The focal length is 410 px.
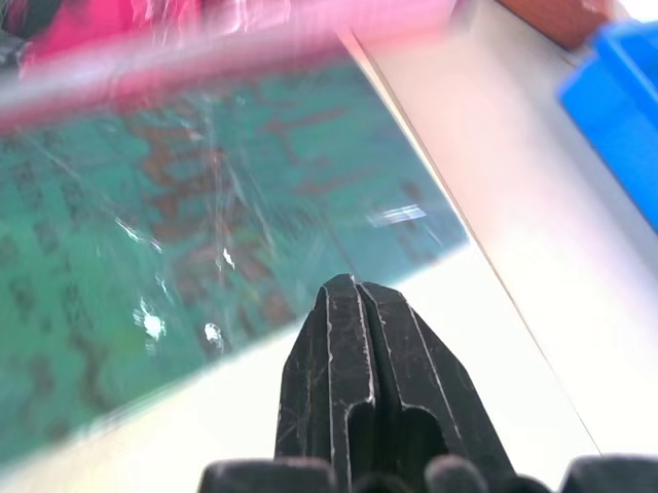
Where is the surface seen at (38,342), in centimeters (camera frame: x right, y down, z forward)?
(-10.1, 3.5, 14.2)

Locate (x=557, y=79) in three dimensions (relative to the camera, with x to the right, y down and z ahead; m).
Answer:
(0.207, -0.147, 0.358)

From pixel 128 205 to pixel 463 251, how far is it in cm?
18.5

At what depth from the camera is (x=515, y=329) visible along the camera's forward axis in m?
0.238

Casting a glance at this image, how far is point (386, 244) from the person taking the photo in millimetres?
203

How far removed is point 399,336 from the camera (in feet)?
0.230

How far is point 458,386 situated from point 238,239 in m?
0.134

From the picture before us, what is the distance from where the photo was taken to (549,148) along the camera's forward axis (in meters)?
0.317

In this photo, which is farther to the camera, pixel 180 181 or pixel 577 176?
pixel 577 176

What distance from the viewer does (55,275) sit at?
15.2 centimetres

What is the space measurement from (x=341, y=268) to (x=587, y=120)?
26.9 centimetres

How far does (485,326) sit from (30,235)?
0.225 m

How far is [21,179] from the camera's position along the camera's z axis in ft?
0.530

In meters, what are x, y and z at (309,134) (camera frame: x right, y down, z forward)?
(-0.008, -0.059, 0.218)

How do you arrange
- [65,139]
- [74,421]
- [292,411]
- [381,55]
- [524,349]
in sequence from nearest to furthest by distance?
[292,411], [74,421], [65,139], [524,349], [381,55]

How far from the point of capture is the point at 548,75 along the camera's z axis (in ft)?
1.166

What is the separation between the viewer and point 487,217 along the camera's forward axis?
10.43 inches

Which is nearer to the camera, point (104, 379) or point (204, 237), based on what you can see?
point (104, 379)

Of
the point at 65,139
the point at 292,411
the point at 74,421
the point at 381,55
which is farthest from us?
the point at 381,55

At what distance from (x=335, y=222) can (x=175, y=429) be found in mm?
115

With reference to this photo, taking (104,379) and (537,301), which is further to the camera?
(537,301)

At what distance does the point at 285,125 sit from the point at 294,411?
7.02 inches

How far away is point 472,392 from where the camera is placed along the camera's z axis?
0.063 meters
